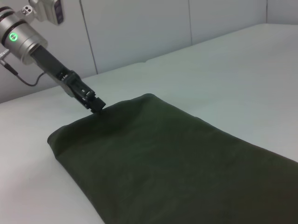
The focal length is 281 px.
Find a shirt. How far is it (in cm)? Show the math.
Pixel: (176, 163)
Edge pixels: (56, 158), (288, 158)
Span in the image = 288 − 56 = 232 px
Real span ≈ 34.7 cm
Depth = focal length × real span ÷ span in the image = 281 × 34.7 ÷ 232 = 42.0 cm
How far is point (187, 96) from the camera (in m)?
0.62
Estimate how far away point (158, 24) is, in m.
0.96
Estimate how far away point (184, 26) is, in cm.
101.4
